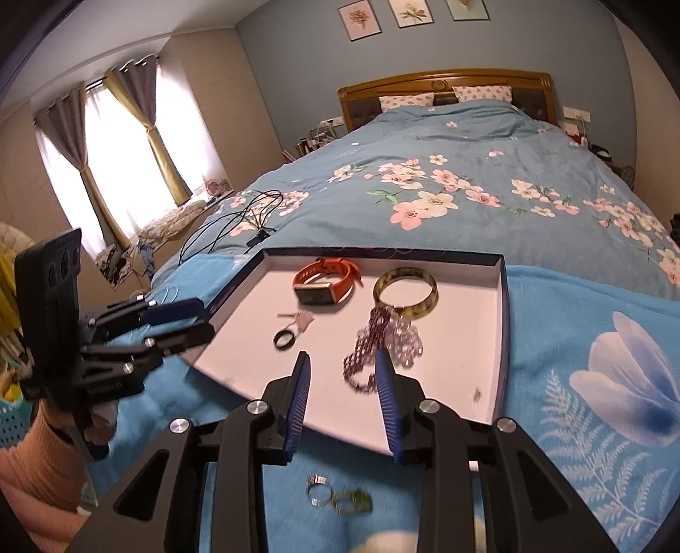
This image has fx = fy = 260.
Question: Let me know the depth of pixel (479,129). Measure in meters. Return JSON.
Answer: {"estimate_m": 1.078}

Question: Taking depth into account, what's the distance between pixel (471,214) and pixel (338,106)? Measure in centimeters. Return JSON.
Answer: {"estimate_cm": 224.0}

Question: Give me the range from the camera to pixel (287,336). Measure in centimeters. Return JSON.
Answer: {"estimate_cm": 25.1}

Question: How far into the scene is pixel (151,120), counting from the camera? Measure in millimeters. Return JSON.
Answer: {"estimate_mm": 1517}

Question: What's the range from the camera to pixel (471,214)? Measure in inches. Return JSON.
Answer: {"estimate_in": 17.3}

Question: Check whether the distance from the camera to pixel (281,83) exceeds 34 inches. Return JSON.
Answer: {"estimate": true}

